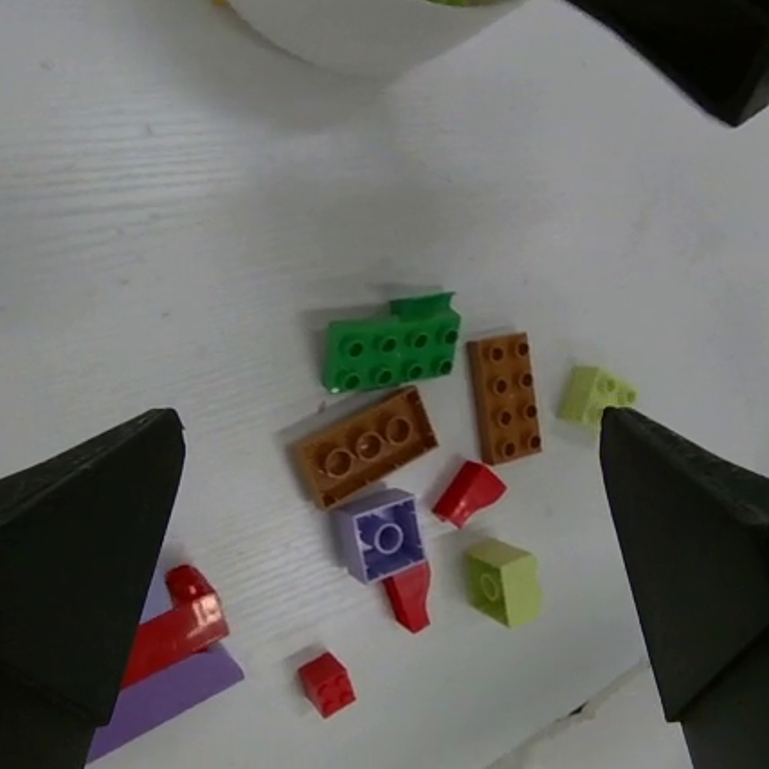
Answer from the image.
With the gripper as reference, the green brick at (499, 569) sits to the right.
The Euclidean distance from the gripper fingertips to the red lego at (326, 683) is 20 centimeters.
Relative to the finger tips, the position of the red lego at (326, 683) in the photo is lower.
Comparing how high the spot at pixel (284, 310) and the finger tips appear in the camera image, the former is higher.
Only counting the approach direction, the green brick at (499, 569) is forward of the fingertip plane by 5 centimeters.
